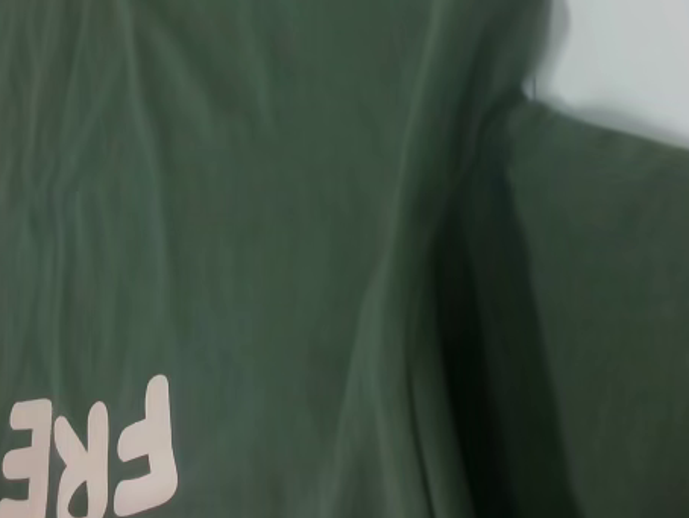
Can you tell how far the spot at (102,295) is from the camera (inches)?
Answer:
14.5 inches.
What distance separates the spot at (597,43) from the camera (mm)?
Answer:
251 millimeters.
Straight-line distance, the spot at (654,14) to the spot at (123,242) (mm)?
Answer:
217 millimeters.
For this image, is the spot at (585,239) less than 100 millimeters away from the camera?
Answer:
Nope.
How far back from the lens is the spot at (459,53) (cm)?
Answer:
27.8 centimeters.
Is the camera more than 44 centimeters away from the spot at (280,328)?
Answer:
Nope.
